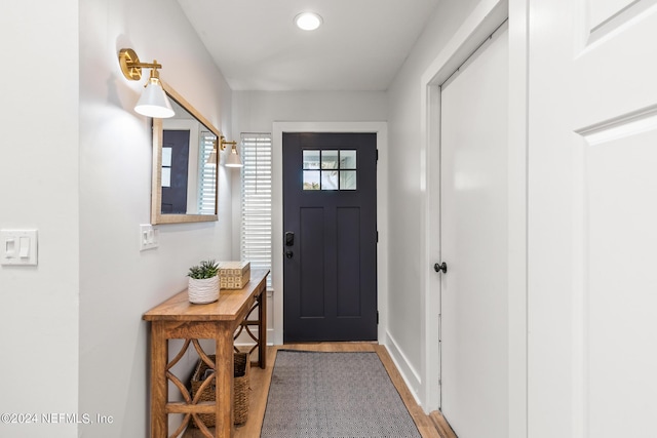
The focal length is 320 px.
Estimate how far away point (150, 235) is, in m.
1.47
